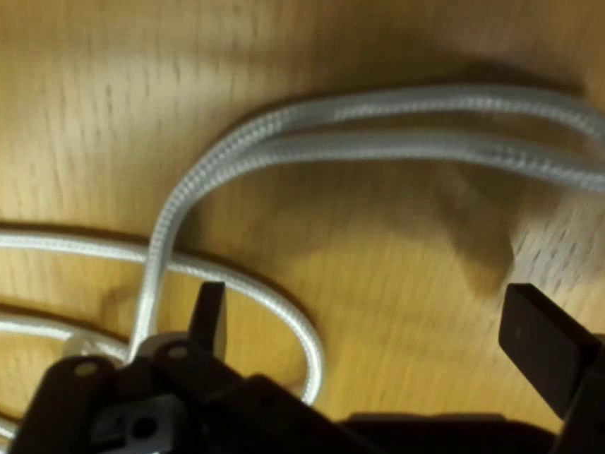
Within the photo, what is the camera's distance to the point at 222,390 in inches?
3.71

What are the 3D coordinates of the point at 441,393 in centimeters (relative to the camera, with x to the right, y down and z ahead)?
(5.1, 6.1, 19.4)

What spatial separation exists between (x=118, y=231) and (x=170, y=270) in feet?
0.068

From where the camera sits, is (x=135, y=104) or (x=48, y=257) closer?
(x=135, y=104)

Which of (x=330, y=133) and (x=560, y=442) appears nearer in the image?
(x=560, y=442)

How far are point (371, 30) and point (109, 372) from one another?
10.0 cm

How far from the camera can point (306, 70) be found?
0.135m

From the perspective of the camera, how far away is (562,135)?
14.1cm

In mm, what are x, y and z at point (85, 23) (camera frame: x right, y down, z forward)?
(-56, -52, 130)

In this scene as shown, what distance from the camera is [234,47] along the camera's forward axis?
0.132 m

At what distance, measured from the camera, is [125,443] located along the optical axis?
11.0cm

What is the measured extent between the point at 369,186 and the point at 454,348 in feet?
0.231

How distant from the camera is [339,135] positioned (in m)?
0.139

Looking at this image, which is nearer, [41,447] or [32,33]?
[41,447]

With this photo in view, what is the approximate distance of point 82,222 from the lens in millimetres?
160

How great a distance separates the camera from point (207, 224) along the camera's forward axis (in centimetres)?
15.9

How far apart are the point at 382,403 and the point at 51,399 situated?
0.133 meters
